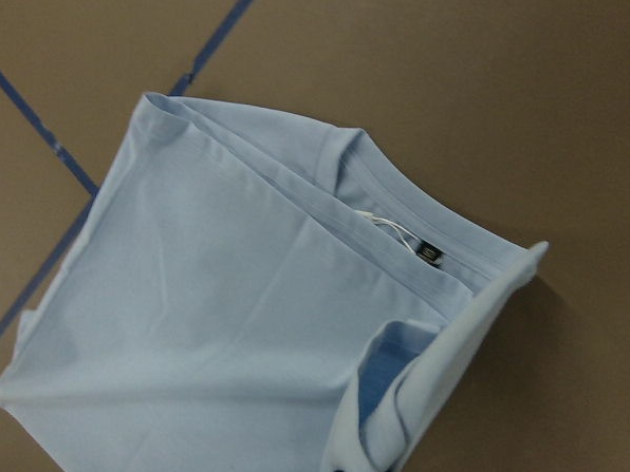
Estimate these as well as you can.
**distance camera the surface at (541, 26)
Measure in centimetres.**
28.5 cm.

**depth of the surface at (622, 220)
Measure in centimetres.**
27.3 cm.

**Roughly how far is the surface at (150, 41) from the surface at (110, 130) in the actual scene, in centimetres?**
7.8 cm.

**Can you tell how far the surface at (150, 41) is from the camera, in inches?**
15.0 in.

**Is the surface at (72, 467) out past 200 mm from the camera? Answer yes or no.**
Yes.

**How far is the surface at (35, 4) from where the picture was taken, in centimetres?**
42.2 cm.

